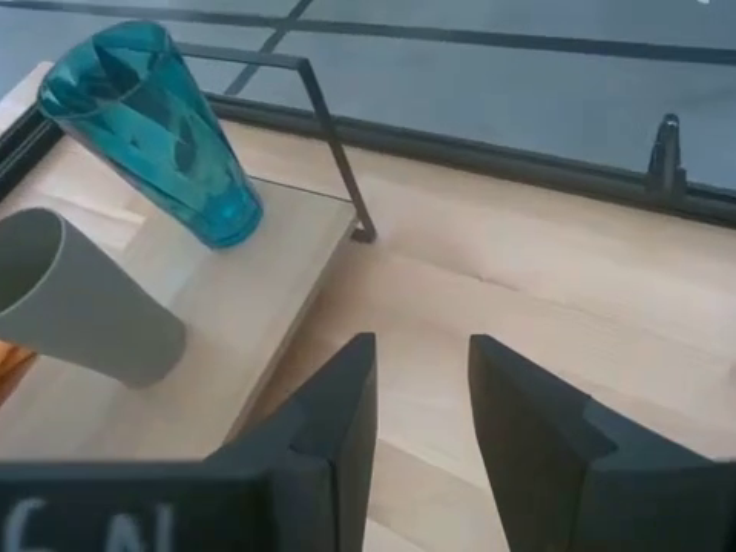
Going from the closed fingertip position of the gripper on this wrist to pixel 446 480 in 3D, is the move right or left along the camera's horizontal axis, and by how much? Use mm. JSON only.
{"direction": "right", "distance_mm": 38}

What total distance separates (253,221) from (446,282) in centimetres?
17.0

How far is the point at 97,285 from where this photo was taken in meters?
0.31

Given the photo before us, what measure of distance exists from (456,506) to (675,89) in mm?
1730

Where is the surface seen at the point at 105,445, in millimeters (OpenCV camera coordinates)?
(-193, 124, 370)

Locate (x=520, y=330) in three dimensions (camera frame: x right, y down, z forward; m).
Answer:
(0.115, 0.041, 0.369)

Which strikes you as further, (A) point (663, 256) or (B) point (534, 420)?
(A) point (663, 256)

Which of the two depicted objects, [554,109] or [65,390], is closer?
[65,390]

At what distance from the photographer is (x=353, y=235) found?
44.9 cm

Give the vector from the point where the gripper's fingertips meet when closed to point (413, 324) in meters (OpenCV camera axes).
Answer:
(0.022, 0.021, 0.287)

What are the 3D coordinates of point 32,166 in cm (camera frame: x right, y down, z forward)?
(-44.1, -14.5, 66.4)

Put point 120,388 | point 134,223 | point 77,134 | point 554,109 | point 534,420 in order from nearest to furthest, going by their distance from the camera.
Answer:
point 534,420
point 77,134
point 120,388
point 134,223
point 554,109

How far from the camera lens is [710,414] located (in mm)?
305

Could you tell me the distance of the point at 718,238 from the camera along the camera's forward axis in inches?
14.27

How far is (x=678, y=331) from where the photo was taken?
1.104ft

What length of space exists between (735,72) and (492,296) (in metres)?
1.70

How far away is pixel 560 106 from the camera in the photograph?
65.27 inches

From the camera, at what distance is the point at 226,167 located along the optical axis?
0.38m

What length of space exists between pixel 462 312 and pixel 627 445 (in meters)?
0.33

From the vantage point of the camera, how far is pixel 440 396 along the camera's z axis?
1.180 feet

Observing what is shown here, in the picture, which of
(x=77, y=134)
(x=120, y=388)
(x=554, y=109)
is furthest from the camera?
(x=554, y=109)

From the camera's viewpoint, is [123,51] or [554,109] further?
[554,109]

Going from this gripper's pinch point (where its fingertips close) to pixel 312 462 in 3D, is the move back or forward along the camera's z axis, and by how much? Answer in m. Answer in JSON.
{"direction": "back", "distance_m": 0.053}

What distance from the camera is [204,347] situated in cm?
39.1

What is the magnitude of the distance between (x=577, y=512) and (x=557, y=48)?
2.07 meters

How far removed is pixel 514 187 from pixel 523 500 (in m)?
0.39

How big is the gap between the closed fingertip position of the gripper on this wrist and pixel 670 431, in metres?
0.28
